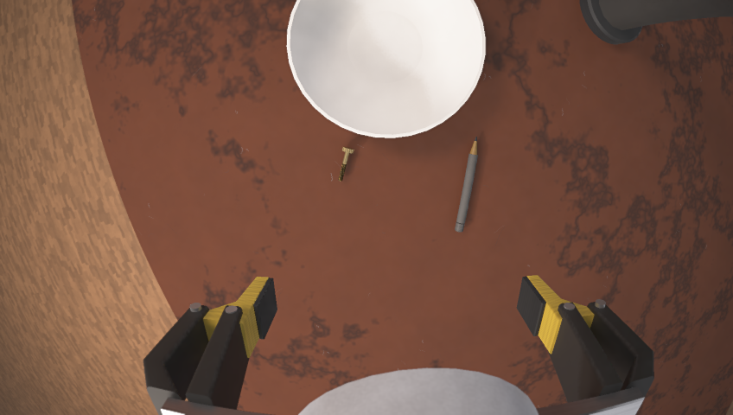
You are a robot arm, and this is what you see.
- What depth does the camera see the pen seen at (467, 188) at? In cm, please. Tell me briefly.
- 37.2 cm.
- What depth does the camera see the bowl seen at (386, 60) at? In cm, please. Tell me briefly.
- 34.2 cm.
- What depth does the camera see the bolt seen at (345, 161) at? In cm, please. Tell me briefly.
- 36.5 cm.
- What depth does the camera see point (282, 231) at? In cm, please. Tell me briefly.
- 39.4 cm.
- What depth does the camera see point (419, 138) at? In cm, please. Tell me briefly.
- 36.7 cm.
